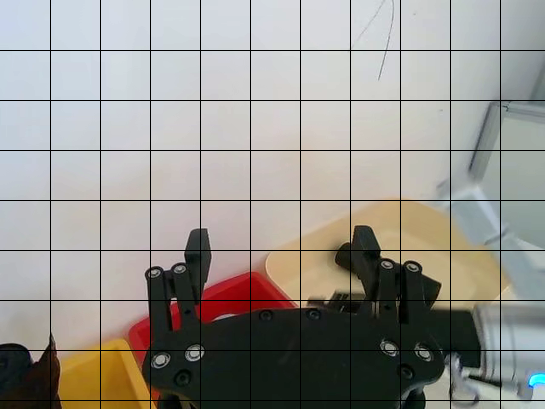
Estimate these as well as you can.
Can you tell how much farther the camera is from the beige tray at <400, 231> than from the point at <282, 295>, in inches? About 9.2 inches further away.
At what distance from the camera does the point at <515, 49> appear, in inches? Depth: 31.0 inches.
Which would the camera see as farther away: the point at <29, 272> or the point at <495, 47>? The point at <495, 47> is further away.
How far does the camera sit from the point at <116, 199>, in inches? I'd estimate 13.0 inches.
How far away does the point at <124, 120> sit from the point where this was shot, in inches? Roughly 11.9 inches.
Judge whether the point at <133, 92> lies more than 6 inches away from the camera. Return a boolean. True
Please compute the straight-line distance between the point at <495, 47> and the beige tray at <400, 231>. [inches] Best guess: 17.8 inches.
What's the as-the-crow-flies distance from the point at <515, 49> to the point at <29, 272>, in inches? Close to 40.6 inches.
